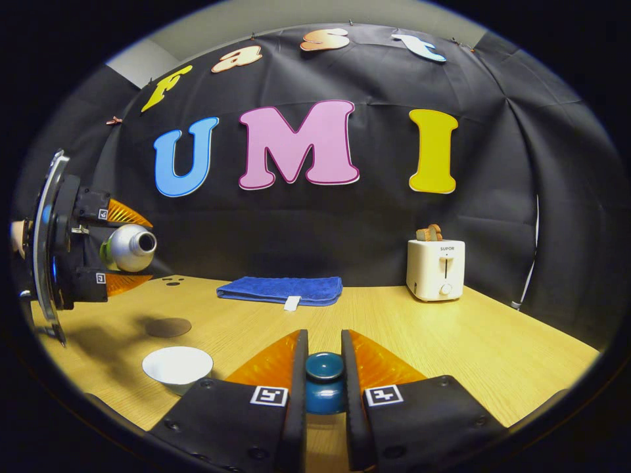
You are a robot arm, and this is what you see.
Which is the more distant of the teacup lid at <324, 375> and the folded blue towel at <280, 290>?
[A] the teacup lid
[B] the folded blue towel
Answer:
B
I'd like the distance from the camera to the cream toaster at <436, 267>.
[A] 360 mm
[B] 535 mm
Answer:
A
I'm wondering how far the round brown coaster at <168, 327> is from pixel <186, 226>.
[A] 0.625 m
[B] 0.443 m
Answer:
B
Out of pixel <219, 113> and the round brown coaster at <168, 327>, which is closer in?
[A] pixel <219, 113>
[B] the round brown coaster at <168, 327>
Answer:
B
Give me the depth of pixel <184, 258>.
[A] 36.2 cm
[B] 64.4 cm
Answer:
B
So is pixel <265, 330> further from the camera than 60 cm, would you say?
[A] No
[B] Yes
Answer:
A
